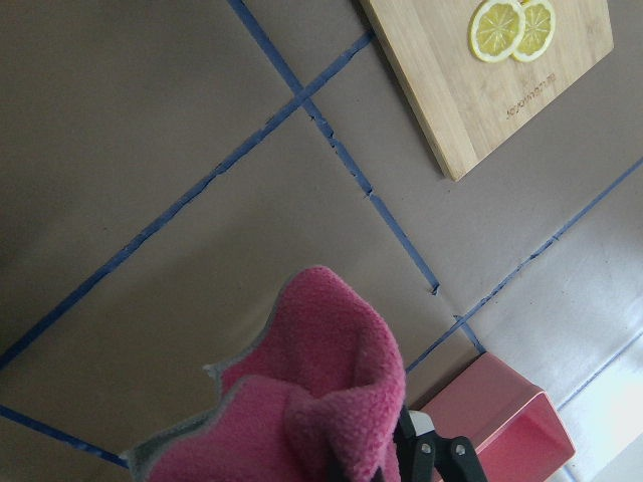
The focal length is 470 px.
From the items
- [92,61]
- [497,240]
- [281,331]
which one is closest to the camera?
[281,331]

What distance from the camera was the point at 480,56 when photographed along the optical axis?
0.45 m

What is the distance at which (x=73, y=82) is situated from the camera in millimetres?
342

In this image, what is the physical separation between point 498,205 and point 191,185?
1.229ft

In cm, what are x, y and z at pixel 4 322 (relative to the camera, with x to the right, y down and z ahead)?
(-27.1, 6.8, 39.7)

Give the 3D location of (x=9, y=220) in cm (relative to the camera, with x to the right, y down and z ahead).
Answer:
(-24.4, -1.8, 36.4)

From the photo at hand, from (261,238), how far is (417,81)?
0.695 feet

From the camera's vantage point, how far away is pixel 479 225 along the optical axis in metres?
0.58

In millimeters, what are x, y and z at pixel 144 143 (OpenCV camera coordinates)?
(-145, -82, 381)

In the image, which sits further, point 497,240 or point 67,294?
point 497,240

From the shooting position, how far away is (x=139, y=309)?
44.3 centimetres

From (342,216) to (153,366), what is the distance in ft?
0.81

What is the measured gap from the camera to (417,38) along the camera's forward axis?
0.42 m

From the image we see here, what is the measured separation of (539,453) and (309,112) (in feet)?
2.29

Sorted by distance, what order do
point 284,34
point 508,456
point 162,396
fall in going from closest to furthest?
1. point 284,34
2. point 162,396
3. point 508,456

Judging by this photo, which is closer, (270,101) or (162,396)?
(270,101)

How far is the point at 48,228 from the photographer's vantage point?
1.243 ft

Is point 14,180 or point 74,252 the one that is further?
point 74,252

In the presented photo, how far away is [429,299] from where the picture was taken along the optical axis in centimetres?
60.5

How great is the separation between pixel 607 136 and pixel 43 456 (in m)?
0.76

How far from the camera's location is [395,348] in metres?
0.20

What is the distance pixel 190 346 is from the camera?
1.593ft

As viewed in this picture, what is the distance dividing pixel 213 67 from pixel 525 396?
55.5 cm
